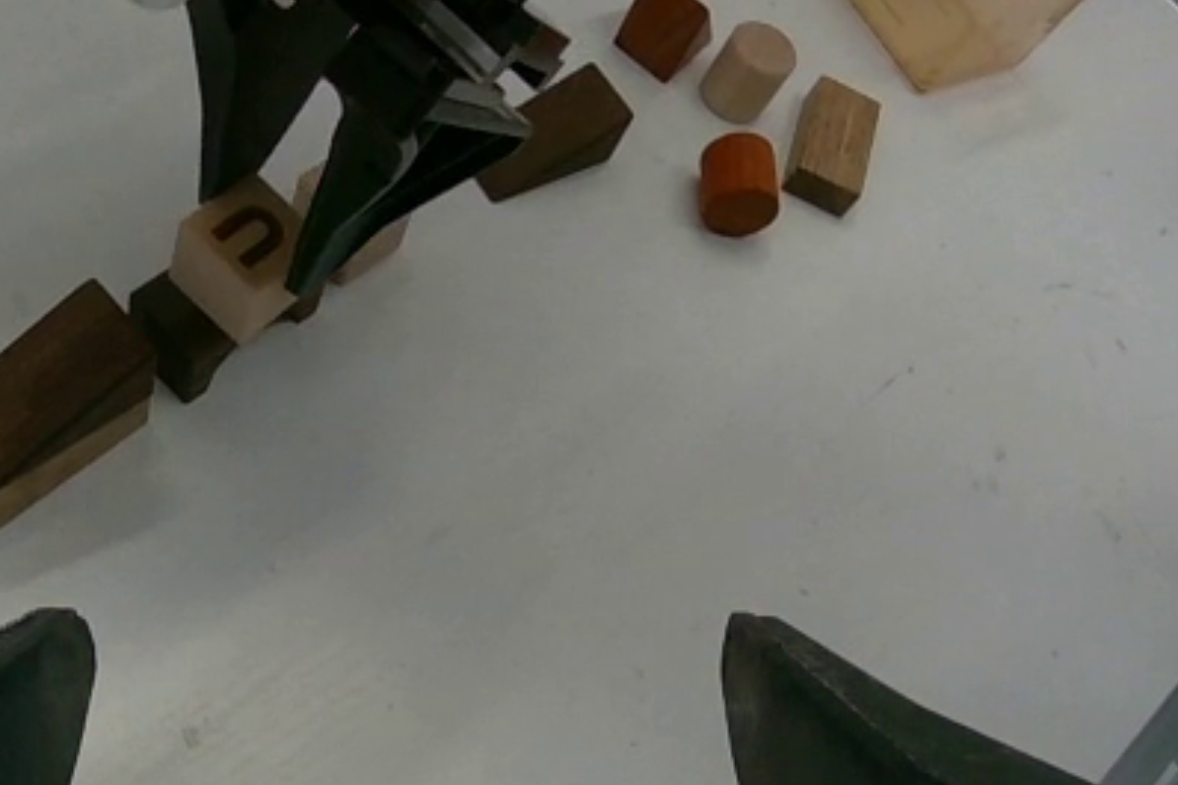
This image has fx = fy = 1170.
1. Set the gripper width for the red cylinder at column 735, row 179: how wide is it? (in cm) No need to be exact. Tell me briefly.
Approximately 3 centimetres.
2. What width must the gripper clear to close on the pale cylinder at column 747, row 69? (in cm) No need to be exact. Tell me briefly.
Somewhere near 4 centimetres.
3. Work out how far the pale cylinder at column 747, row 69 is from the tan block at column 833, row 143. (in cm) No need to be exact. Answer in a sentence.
I get 5 centimetres.
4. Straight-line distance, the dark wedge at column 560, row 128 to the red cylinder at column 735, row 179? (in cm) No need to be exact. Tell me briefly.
7 centimetres
